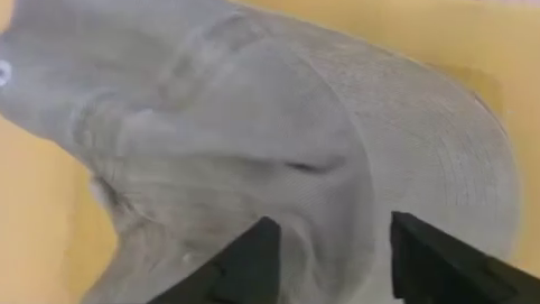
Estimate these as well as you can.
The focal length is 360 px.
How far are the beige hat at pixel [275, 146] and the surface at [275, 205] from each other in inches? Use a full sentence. The beige hat at pixel [275, 146] and the surface at [275, 205] sit about 0.8 inches from each other.
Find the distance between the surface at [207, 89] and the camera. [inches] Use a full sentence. The z-distance from the camera to the surface at [207, 89] is 5.2 inches.
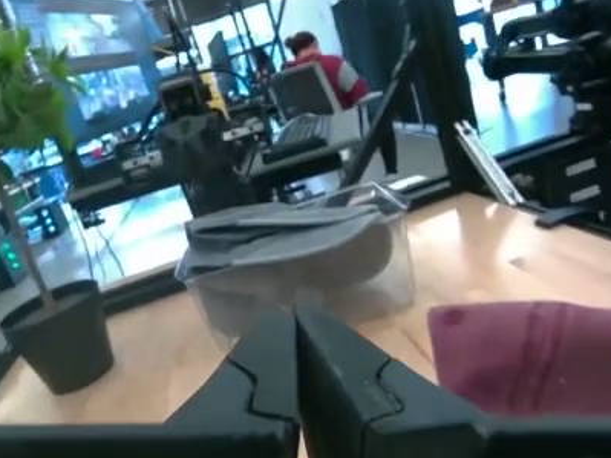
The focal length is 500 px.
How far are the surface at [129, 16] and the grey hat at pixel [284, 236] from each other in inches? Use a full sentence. The surface at [129, 16] and the grey hat at pixel [284, 236] sit about 60.5 inches from each other.
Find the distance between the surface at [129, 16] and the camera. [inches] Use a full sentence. The z-distance from the camera to the surface at [129, 16] is 66.0 inches.
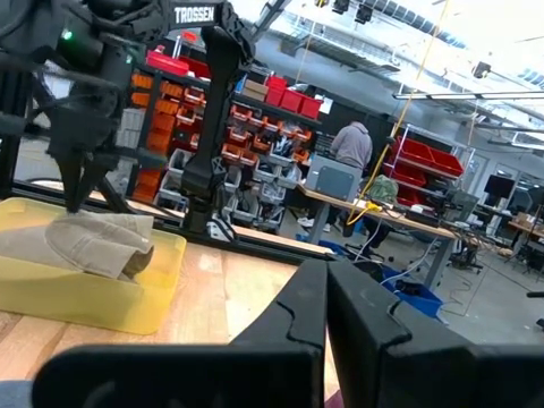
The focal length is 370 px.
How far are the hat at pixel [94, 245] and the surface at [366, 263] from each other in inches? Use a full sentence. The hat at pixel [94, 245] and the surface at [366, 263] sit about 23.2 inches from each other.
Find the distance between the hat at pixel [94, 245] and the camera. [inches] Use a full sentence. The z-distance from the camera to the hat at pixel [94, 245] is 17.3 inches.
